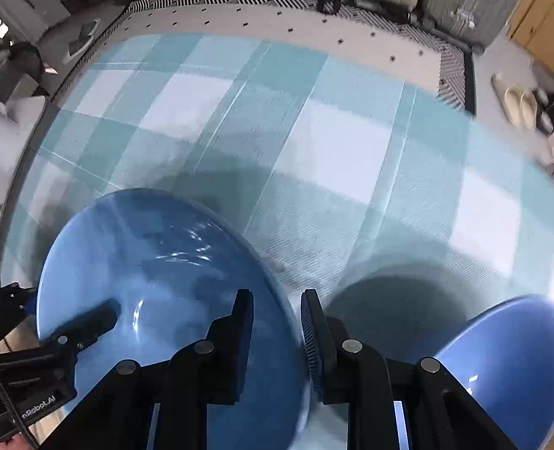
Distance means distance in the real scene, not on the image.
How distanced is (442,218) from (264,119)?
0.16 metres

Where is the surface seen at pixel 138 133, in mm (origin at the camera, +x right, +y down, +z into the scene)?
(-132, -89, 211)

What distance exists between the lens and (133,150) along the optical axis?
20.8 cm

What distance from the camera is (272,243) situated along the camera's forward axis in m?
0.18

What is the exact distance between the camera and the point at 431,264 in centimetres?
16.1

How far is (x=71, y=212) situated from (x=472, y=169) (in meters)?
0.38

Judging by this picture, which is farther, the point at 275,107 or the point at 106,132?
the point at 106,132

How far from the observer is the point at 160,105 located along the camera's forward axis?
214mm

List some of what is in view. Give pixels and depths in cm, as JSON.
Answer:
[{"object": "tablecloth", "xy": [306, 132], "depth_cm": 19.0}, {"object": "patterned rug", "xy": [264, 14], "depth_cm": 80.0}]

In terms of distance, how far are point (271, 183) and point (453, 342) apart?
5.95 inches

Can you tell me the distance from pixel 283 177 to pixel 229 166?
0.04 metres

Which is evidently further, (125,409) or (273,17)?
(273,17)

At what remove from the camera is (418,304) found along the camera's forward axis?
157 mm

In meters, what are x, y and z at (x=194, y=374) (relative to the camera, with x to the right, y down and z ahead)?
(-0.023, 0.041, 0.060)

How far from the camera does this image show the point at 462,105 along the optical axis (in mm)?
638

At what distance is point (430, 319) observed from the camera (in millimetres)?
154

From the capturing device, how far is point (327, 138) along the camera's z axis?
18.7 cm

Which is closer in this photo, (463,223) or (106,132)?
(463,223)
